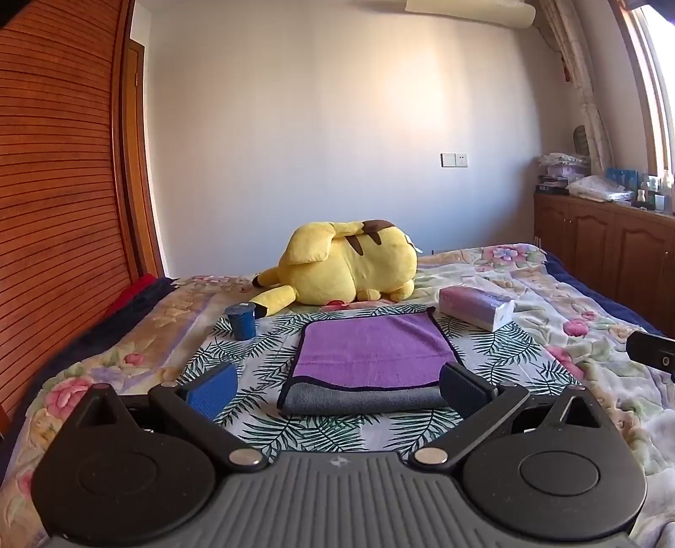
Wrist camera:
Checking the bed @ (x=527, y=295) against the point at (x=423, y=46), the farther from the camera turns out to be the point at (x=423, y=46).
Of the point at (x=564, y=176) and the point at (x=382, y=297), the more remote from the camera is the point at (x=564, y=176).
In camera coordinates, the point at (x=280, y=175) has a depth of 5.6 ft.
